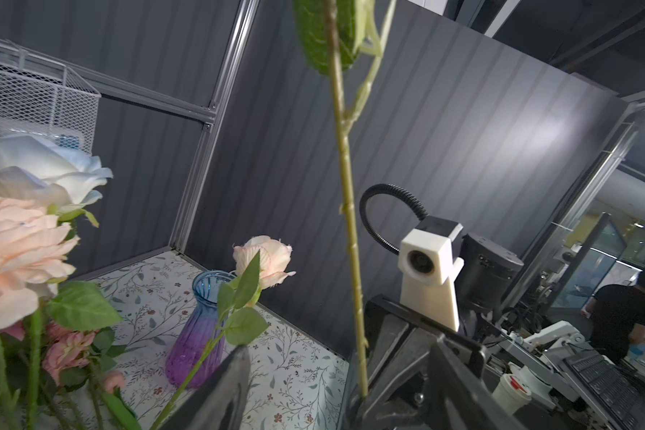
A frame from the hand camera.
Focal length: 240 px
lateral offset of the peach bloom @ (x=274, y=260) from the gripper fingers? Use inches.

3.0 in left

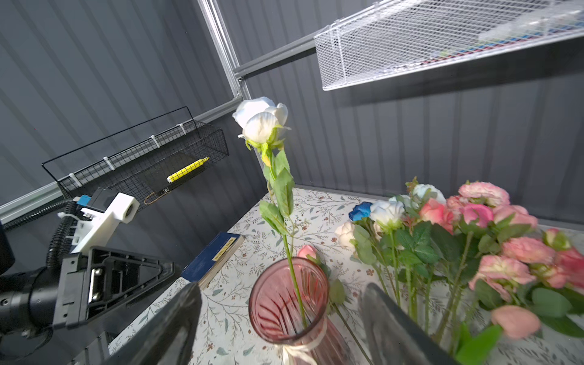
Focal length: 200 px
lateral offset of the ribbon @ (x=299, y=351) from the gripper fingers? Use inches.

0.9 in right

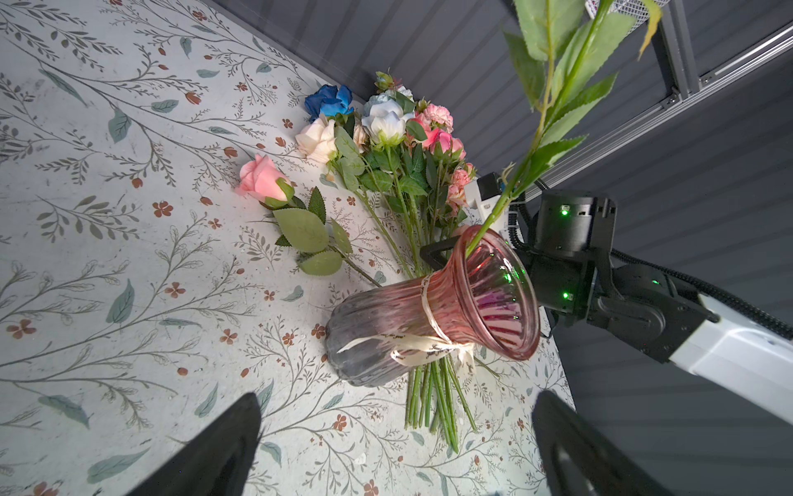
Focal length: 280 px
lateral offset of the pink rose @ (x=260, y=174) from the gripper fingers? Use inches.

5.8 in left

